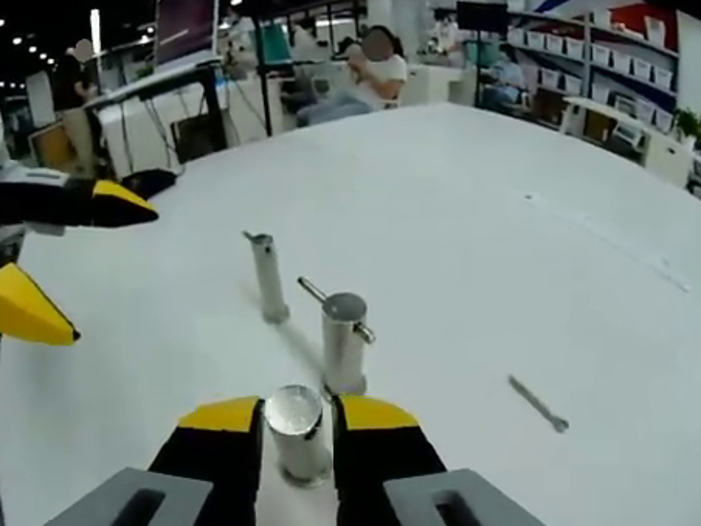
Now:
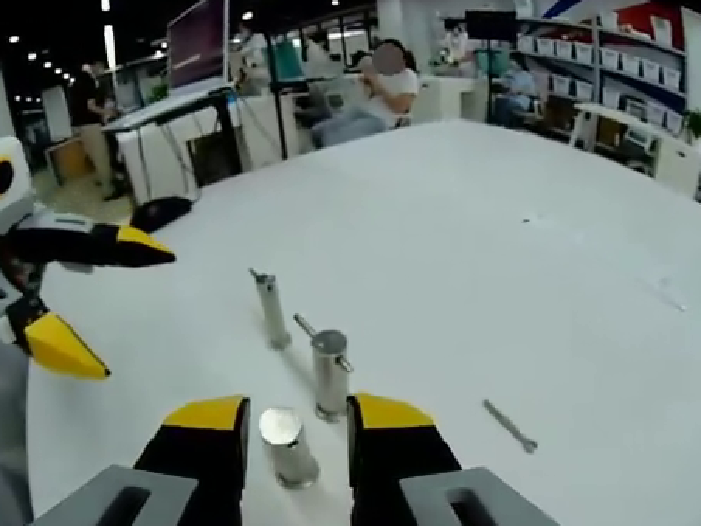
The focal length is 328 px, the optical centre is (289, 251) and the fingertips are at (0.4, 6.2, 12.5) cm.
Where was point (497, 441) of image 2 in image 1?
[524, 421]
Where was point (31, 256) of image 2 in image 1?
out of view
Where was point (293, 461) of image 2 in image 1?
[308, 455]
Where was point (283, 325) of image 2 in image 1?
[280, 295]
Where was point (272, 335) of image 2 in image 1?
[266, 308]
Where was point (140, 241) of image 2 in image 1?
[118, 195]
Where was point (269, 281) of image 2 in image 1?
[266, 242]
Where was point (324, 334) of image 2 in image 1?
[337, 297]
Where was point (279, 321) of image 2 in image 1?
[277, 291]
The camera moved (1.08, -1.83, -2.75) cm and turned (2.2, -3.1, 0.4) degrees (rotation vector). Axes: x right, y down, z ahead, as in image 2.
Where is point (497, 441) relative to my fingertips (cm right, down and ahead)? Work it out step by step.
Same point in image 1: (524, 421)
Lens distortion: too large to triangulate
Depth ≈ 14.6 cm
Right of the camera ≈ 12.9 cm
Down from the camera ≈ 11.8 cm
Offset = (right, down, depth) - fingertips = (12.9, 11.8, 14.6) - (0.4, 6.2, 12.5) = (12.5, 5.6, 2.1) cm
Would closing now pinch that exact spot? no
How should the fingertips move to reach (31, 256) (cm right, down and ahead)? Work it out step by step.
Same point in image 1: out of view, so can't triangulate
Depth ≈ 19.0 cm
Right of the camera ≈ -19.3 cm
Down from the camera ≈ 0.4 cm
Offset = (right, down, depth) - fingertips = (-19.3, 0.4, 19.0) - (0.4, 6.2, 12.5) = (-19.7, -5.8, 6.5) cm
Would closing now pinch that exact spot? no
